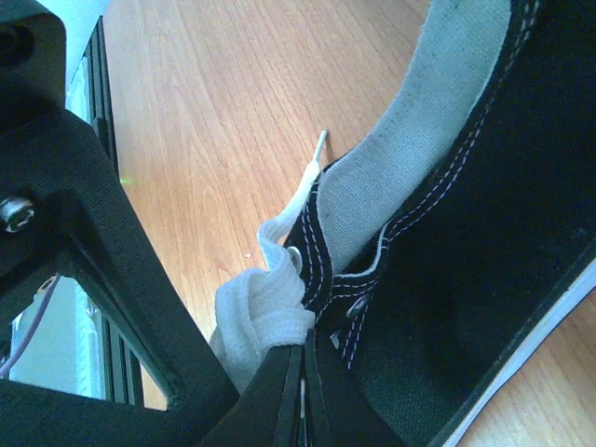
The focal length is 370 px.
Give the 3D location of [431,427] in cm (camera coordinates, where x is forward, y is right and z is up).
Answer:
(10.5, 3.9, -5.9)

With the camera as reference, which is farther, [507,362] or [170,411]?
[507,362]

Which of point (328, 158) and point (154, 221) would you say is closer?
point (328, 158)

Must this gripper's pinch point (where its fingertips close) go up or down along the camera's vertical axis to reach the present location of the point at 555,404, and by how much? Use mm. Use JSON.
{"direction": "down", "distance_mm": 18}

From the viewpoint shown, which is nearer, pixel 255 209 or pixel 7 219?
pixel 7 219

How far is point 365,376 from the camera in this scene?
0.400ft

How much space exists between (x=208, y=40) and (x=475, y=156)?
25.0cm

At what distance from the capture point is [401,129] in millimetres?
99

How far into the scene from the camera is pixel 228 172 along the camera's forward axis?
0.773 ft

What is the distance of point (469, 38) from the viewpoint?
0.082 meters

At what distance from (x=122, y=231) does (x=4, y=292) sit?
0.106 ft

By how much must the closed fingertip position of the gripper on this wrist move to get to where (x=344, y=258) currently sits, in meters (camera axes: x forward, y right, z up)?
(0.016, 0.013, 0.023)

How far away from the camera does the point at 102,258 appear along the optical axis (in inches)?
3.08

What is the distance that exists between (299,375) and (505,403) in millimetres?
79

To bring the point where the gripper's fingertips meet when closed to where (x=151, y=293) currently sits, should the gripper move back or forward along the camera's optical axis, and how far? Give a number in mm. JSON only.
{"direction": "back", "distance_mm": 18}

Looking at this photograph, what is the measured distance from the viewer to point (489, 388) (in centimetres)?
10.1

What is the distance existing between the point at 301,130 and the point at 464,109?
0.111 metres

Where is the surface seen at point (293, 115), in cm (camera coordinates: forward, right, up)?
(20.0, -0.3, 5.9)

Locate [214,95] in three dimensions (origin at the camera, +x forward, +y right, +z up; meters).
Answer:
(0.263, -0.061, 0.092)

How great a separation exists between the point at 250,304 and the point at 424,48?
77 mm

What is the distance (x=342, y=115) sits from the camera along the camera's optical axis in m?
0.175

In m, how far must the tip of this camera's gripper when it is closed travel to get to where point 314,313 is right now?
0.011

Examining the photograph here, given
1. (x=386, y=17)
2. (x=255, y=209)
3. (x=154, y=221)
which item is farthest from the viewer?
(x=154, y=221)

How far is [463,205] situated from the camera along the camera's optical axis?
10.5cm

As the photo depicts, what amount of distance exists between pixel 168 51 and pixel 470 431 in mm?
360

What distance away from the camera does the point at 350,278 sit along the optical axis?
109mm

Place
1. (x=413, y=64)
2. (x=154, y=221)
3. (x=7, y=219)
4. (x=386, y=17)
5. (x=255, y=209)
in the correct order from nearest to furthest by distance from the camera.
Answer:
(x=7, y=219) → (x=413, y=64) → (x=386, y=17) → (x=255, y=209) → (x=154, y=221)
